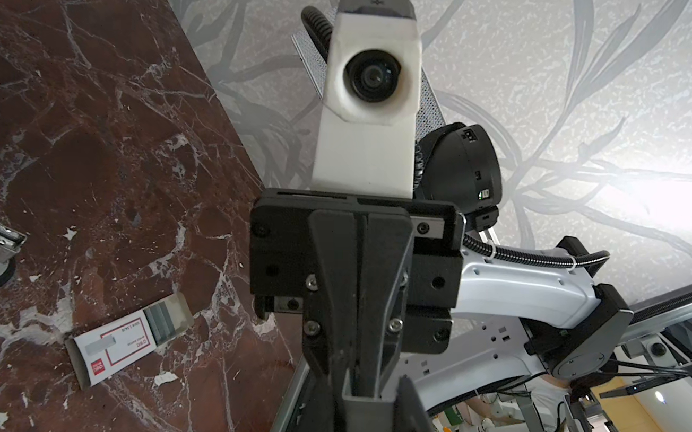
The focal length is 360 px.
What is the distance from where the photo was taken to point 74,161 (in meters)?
0.375

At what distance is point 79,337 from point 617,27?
0.874 metres

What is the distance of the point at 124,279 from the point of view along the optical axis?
1.240ft

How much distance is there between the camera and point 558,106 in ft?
2.152

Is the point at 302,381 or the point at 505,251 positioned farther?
the point at 302,381

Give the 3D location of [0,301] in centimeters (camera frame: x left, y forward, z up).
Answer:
(25.3, 28.1, -5.8)

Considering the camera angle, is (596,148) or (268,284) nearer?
(268,284)

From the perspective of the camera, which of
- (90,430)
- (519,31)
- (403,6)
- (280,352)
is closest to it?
(403,6)

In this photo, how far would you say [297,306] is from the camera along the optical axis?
18.4 centimetres

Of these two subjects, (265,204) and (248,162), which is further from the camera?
(248,162)

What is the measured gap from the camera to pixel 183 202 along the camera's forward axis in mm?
499

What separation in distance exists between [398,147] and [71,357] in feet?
1.045

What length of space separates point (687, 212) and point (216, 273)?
0.867 metres

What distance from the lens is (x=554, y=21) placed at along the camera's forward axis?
0.620 metres

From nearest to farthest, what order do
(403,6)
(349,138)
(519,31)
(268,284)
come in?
(403,6)
(349,138)
(268,284)
(519,31)

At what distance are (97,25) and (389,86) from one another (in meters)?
0.524

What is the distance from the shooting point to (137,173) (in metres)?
0.443

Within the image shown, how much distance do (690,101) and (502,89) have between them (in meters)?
0.338

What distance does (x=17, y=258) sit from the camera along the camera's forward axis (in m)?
0.300

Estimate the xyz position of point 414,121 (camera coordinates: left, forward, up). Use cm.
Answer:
(-2.9, 14.5, 3.7)

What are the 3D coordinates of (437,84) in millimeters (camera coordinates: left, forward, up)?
(-180, 680, 244)

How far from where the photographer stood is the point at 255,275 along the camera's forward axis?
0.173 metres

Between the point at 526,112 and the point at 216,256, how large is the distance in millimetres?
604
